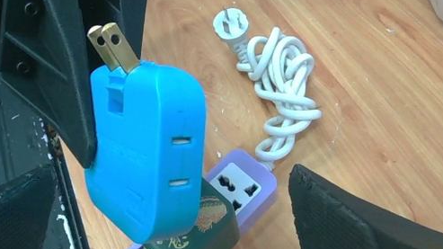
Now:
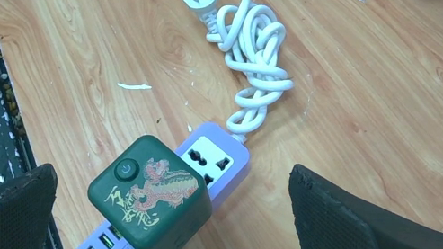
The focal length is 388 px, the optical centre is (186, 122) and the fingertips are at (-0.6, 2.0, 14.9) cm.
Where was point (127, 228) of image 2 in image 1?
out of view
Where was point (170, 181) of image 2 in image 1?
[199, 206]
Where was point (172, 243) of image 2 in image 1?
out of view
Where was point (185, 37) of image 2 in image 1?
[216, 66]
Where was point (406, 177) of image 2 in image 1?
[437, 209]
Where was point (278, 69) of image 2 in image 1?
[306, 99]
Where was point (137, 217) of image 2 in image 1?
[168, 240]
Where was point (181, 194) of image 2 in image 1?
[210, 219]
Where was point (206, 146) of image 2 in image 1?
[234, 172]
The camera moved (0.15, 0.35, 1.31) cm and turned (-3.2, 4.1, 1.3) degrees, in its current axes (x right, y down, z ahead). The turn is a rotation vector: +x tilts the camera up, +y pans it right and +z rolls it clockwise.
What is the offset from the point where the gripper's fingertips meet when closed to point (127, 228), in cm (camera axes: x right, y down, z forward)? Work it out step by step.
Same point in image 1: out of view, so can't triangulate
Estimated depth ≈ 21.8 cm
Right of the camera = (x - centre x) × depth / focal length = (127 - 186) × 21.8 / 388 = -3.3 cm
Down from the camera = (y - centre y) × depth / focal length = (228 - 122) × 21.8 / 388 = 6.0 cm
Offset = (right, down, depth) - fingertips = (-3.3, 6.0, 21.8) - (-0.6, 2.0, 14.9) = (-2.7, 4.0, 6.9) cm
Would closing now pinch that exact spot? no
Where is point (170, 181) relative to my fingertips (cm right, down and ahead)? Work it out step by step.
Same point in image 1: (199, 206)
Lens distortion: small
Corrected for the turn = (199, 206) rotated by (3.2, -4.1, -1.3) degrees = (173, 184)
Shift in x = 173 - 170 = 3 px, too small to triangulate
Estimated depth ≈ 22.8 cm
Right of the camera = (x - centre x) × depth / focal length = (170 - 186) × 22.8 / 388 = -0.9 cm
Down from the camera = (y - centre y) × depth / focal length = (181 - 122) × 22.8 / 388 = 3.5 cm
Offset = (right, down, depth) - fingertips = (-0.9, 3.5, 22.8) - (-0.6, 2.0, 14.9) = (-0.3, 1.5, 7.9) cm
Would closing now pinch that exact spot? no
